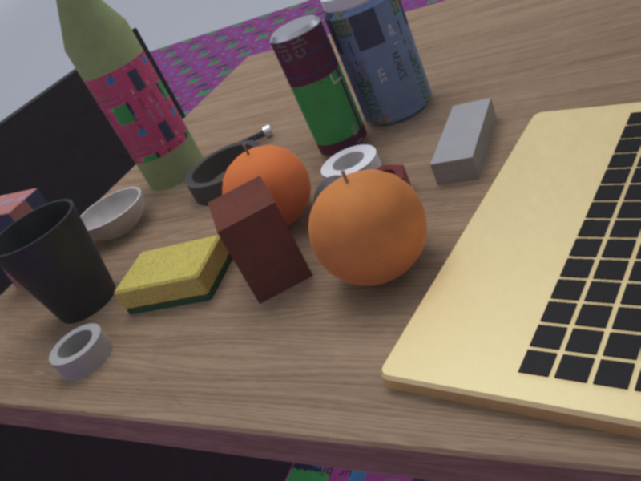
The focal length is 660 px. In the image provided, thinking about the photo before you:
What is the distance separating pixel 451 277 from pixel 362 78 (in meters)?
0.30

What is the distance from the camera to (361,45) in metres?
0.64

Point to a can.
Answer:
(318, 84)

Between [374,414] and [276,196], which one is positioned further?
[276,196]

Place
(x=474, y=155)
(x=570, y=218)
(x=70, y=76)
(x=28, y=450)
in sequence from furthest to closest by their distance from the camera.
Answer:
(x=70, y=76)
(x=28, y=450)
(x=474, y=155)
(x=570, y=218)

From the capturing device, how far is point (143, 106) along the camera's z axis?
0.75 m

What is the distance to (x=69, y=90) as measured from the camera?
1091 mm

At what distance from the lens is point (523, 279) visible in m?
0.40

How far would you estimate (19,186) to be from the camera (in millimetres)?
1003

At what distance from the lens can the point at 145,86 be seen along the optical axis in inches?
29.26

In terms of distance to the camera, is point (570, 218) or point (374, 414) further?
point (570, 218)

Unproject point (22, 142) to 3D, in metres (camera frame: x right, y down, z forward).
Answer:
(-0.458, -0.151, 1.012)

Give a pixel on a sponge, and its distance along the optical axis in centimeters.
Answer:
[175,276], 55.1 centimeters

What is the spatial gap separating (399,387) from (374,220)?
0.11m

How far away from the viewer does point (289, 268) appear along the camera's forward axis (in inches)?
20.16

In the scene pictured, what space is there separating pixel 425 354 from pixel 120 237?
0.46 m

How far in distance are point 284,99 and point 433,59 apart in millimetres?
213

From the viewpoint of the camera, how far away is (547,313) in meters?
0.37

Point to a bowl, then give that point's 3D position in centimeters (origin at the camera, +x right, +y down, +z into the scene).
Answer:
[111, 211], at (-24.5, -3.4, 77.5)

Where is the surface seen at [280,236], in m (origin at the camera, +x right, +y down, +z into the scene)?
(-0.031, -0.003, 0.498)
